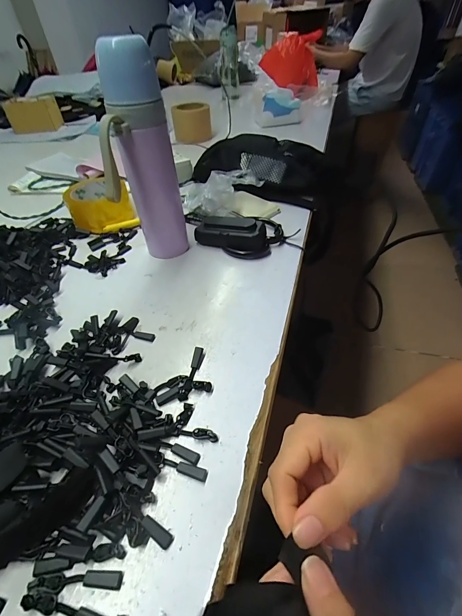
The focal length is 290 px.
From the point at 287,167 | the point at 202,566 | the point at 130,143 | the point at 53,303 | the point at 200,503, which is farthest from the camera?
the point at 287,167

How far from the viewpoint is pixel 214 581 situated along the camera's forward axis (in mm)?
192

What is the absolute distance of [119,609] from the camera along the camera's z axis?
0.18 m

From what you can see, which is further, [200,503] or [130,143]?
[130,143]

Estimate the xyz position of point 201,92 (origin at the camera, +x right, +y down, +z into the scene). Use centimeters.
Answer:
(-14.0, -103.6, 140.2)

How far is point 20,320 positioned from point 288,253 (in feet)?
1.19

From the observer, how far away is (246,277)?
0.41 meters

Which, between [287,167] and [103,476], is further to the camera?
[287,167]

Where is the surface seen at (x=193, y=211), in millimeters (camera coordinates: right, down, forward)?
(-67, -171, 513)

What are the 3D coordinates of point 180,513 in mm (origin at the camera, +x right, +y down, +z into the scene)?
(-38, 155, 219)

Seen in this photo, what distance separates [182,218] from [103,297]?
15.9 centimetres

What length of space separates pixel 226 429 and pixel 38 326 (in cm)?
25.7

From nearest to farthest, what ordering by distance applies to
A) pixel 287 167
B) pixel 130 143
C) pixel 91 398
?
pixel 91 398 < pixel 130 143 < pixel 287 167

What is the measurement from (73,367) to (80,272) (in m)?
0.18

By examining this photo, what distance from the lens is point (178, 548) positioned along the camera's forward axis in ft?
0.67

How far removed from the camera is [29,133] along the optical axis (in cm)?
91.3

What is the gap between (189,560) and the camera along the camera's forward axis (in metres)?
0.20

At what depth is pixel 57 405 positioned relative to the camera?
26.6 cm

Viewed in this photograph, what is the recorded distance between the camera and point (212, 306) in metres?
0.37

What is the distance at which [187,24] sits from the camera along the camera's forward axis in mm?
1460

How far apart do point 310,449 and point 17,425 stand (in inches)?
9.61

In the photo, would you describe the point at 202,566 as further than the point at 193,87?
No

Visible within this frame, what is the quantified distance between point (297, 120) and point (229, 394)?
3.075 ft
